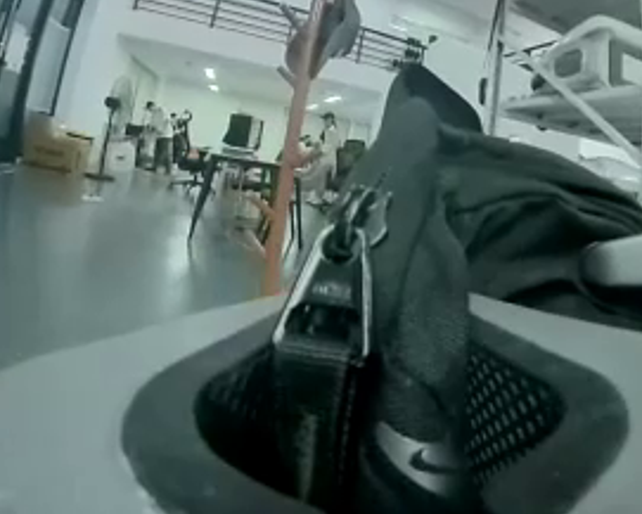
Relative to the camera, the spot at pixel (x=171, y=204) is deeper than the spot at pixel (x=105, y=290) by 2.06 m.
The actual distance between the spot at pixel (x=105, y=290) and the spot at pixel (x=100, y=88) is close to 4.51 m.
The real-world distance between the spot at pixel (x=401, y=41) and the spot at pixel (x=171, y=204) is approximately 5.21 m.
The camera is separated from the spot at pixel (x=401, y=41) by 5.92 m.
Checking the spot at pixel (x=292, y=152) against the spot at pixel (x=219, y=221), the farther from the camera turns out to be the spot at pixel (x=219, y=221).
The spot at pixel (x=100, y=88) appears at a camera distance of 4.79 m.
The spot at pixel (x=413, y=313) has a depth from the camera of 0.10 m.
